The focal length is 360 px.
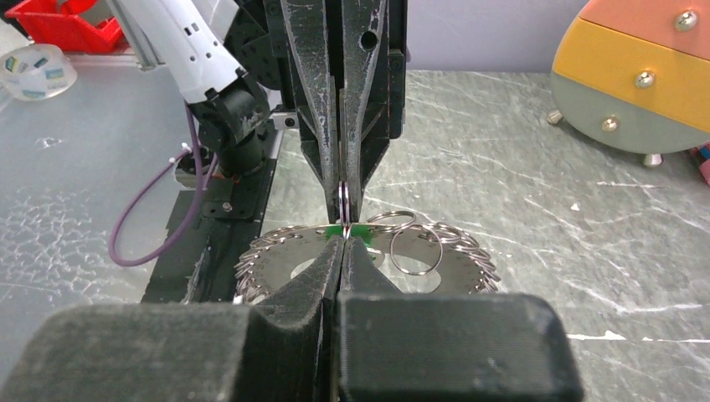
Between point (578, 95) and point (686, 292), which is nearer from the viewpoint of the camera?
point (686, 292)

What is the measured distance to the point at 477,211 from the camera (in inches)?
19.81

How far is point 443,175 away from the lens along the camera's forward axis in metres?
0.544

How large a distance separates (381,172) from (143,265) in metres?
0.340

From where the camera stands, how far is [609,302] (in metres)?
0.424

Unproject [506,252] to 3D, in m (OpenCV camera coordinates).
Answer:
(0.186, 0.068, 0.465)

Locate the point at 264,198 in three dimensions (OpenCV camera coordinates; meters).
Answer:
(-0.136, -0.002, 0.514)

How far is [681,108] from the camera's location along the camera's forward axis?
18.19 inches

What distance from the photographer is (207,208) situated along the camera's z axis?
1.621ft

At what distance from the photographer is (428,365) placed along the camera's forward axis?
0.098 ft

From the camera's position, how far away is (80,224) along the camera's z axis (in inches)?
19.12

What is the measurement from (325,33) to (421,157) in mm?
419

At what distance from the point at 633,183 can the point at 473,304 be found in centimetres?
63.9

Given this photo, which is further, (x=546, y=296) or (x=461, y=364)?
(x=546, y=296)

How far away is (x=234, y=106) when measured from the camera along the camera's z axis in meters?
0.426

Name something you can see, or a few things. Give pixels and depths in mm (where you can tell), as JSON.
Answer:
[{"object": "round drawer chest", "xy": [645, 75], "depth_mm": 458}, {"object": "green key", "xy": [358, 230]}, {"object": "flat silvery hoop", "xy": [288, 268]}]

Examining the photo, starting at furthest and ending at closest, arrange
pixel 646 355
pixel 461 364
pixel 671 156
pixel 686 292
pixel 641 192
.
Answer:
1. pixel 671 156
2. pixel 641 192
3. pixel 686 292
4. pixel 646 355
5. pixel 461 364

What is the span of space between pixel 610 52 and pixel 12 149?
0.897 metres
